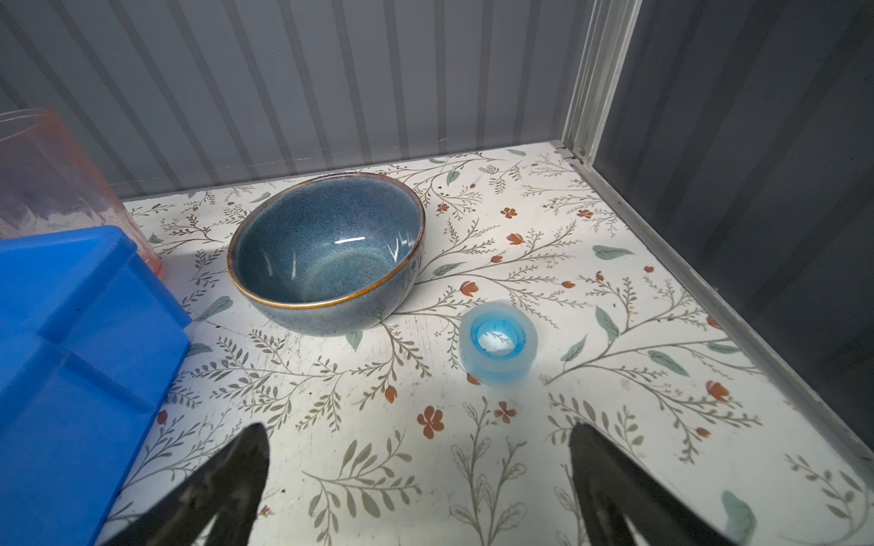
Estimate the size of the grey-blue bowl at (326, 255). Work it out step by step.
True size ≈ 13.2 cm
Edges: (227, 254), (421, 254)
Size in pixels = 421 - 227 = 194 px
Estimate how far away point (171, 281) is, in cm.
29.6
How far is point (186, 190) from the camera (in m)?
0.46
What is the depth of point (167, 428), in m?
0.20
